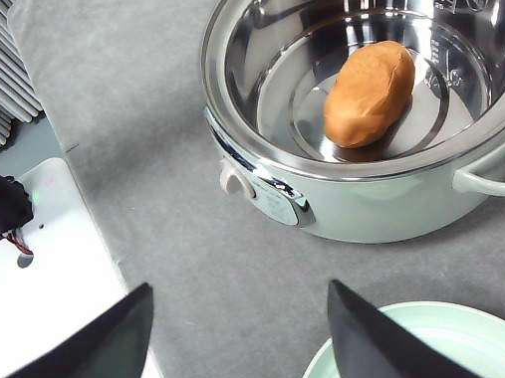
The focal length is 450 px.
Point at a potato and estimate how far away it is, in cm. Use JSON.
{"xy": [368, 97], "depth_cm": 33.1}
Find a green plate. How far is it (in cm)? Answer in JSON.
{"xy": [474, 338], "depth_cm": 32.6}
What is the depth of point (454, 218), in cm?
33.7
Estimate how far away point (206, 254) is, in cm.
42.5
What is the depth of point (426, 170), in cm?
26.4
